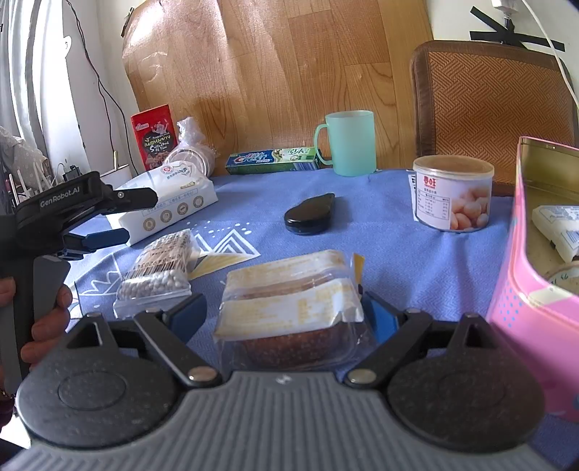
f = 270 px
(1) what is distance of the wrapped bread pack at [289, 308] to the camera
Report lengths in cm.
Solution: About 11.5 cm.
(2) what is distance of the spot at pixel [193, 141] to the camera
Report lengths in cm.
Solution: About 48.5 cm.
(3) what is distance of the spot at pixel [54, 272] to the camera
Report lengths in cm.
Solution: About 16.0 cm.
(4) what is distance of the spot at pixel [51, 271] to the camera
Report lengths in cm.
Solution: About 15.8 cm.
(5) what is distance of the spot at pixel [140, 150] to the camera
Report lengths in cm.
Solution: About 51.2 cm.
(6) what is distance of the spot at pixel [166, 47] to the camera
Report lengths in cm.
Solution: About 51.5 cm.
